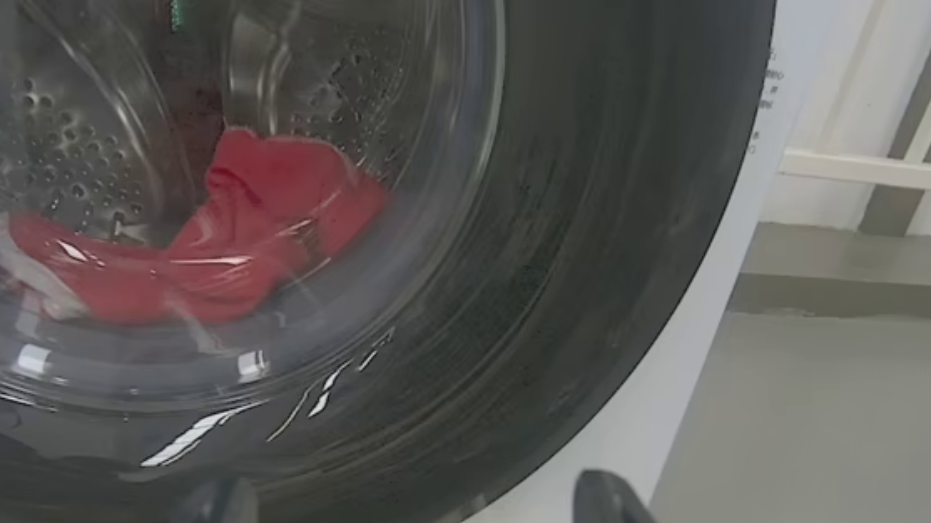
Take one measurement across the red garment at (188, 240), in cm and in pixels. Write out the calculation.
True size ≈ 17.8 cm
Edges: (37, 299), (365, 173)
Size in the image = √((365 − 37)² + (299 − 173)²) = 351 px
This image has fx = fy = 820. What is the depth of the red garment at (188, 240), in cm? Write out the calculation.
Distance from the camera = focal length × true size / size in the image = 820 × 17.8 / 351 = 41.6 cm
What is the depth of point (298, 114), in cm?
40.6
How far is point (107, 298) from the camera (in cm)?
41.7
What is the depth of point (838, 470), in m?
0.935
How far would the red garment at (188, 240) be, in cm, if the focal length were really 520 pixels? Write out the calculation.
Distance from the camera = focal length × true size / size in the image = 520 × 17.8 / 351 = 26.4 cm
